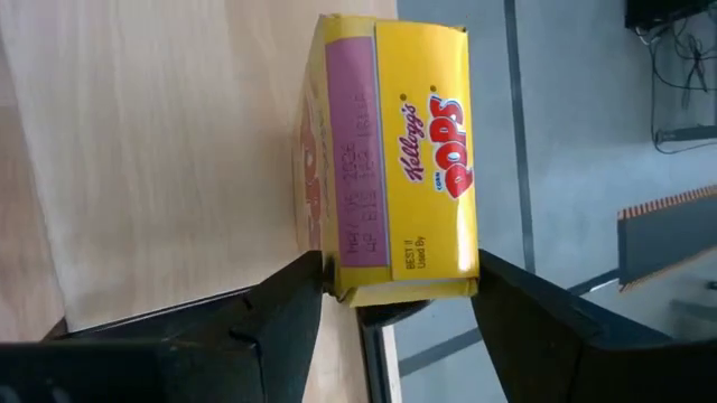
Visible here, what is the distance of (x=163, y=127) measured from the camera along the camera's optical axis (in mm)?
174

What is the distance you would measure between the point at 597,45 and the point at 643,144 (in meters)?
0.731

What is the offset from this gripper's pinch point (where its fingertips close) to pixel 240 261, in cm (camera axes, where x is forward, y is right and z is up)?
(8.5, -7.8, -1.3)

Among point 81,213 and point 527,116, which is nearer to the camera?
point 81,213

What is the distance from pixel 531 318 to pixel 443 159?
0.039 meters

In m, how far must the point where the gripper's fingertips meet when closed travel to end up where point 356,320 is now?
0.310

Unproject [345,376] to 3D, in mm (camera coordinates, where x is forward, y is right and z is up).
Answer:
(395, -22, -191)

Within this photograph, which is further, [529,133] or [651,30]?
[651,30]

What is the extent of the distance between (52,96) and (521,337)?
0.654ft

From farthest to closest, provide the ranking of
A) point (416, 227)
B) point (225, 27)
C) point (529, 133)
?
point (529, 133), point (225, 27), point (416, 227)

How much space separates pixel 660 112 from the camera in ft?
7.595

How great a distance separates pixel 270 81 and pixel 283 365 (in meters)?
0.163

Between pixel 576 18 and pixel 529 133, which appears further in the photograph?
pixel 576 18

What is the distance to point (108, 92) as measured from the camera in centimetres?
16.3

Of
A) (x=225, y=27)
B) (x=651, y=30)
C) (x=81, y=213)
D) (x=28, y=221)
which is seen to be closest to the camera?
(x=81, y=213)

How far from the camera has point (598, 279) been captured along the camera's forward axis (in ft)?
6.826

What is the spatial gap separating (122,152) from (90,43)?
0.049 metres

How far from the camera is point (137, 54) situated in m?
0.168

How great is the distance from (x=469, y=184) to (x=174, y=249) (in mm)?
153

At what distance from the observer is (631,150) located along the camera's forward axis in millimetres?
2185

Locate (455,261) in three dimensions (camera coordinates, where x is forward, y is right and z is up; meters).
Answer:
(0.087, 0.021, -0.014)

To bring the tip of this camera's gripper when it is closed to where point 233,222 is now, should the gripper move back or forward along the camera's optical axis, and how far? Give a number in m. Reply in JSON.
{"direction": "forward", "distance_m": 0.082}

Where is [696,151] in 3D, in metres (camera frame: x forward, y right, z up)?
(2.555, 2.344, 0.355)

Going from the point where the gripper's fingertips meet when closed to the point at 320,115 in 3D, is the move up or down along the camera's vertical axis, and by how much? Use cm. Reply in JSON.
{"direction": "up", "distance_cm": 4.0}

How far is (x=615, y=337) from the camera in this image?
5.7cm

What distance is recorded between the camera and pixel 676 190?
96.80 inches

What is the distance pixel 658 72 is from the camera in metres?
2.268
